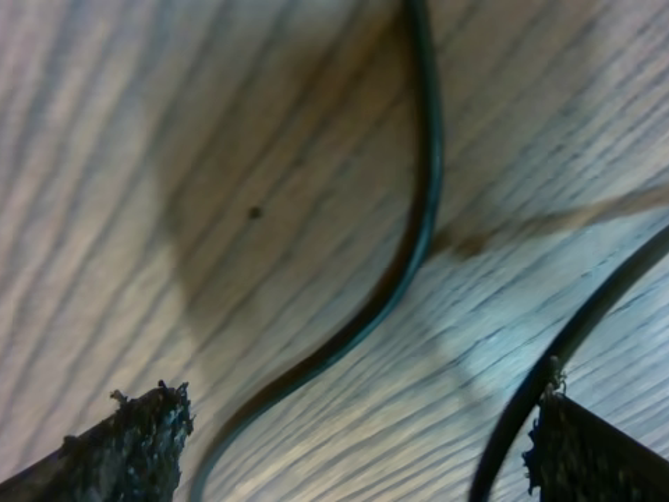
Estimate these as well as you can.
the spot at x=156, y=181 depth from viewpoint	0.115 m
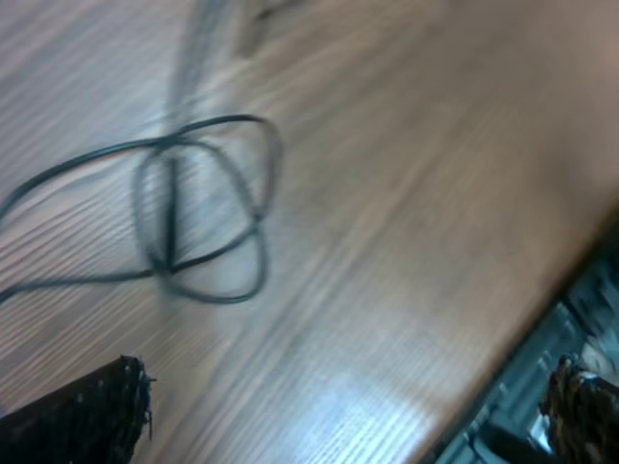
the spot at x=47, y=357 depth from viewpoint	0.301 m
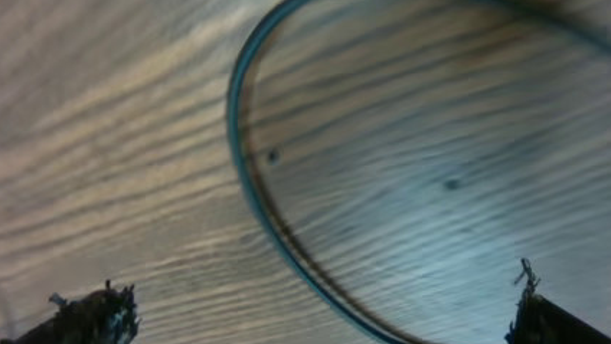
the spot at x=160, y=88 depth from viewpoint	0.157 m
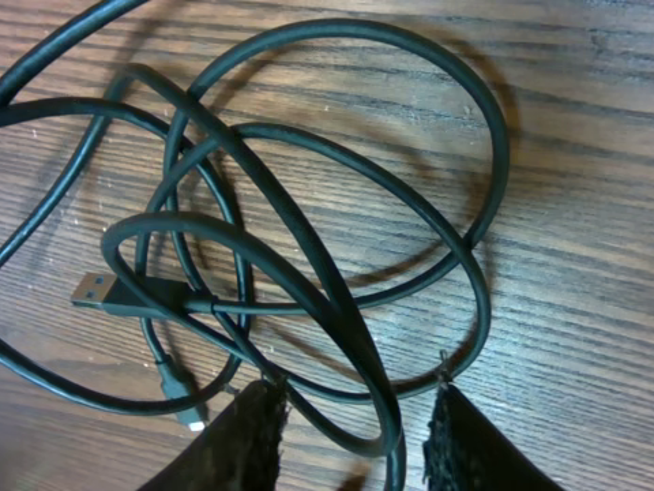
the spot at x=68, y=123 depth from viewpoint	0.161 m
